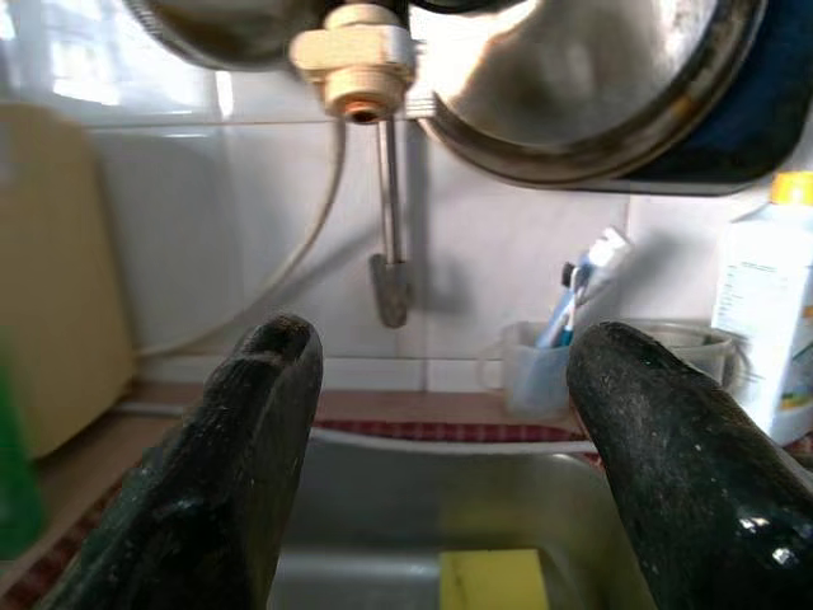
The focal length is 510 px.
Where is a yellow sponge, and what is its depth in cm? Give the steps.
Location: (478, 578)
Edges: (441, 580), (543, 580)
Size in the image = 543 - 441 = 102 px
True size: about 9.3 cm
Depth = focal length * true size / size in the image = 510 * 9.3 / 102 = 46.5 cm
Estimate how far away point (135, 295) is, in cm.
53.7
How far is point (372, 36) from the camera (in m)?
0.265
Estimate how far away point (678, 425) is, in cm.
6.9
